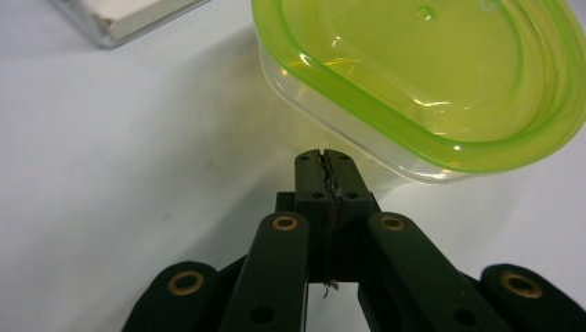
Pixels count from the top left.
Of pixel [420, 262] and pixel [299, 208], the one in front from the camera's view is pixel [420, 262].
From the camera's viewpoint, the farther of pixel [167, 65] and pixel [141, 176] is pixel [167, 65].
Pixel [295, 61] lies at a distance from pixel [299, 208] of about 1.8 in.
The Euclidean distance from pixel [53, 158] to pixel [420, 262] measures 5.2 in.
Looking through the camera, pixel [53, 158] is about 4.5 in away.
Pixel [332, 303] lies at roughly 4.3 in from the camera.
